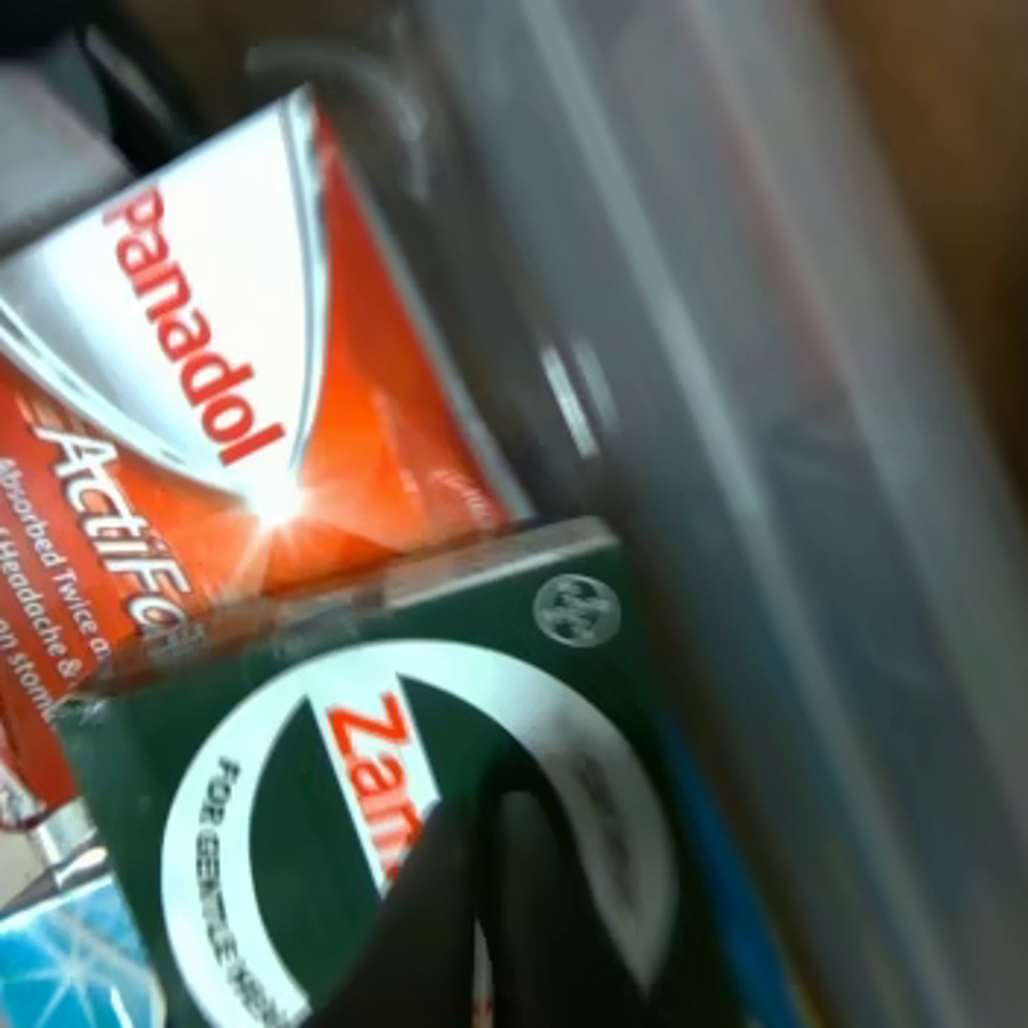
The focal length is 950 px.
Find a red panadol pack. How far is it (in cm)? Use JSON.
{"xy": [156, 434], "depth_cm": 11.3}
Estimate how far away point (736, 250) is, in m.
0.155
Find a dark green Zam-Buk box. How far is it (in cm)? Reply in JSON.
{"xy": [273, 745], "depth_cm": 9.6}
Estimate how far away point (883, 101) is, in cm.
15.4
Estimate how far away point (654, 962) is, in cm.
6.3
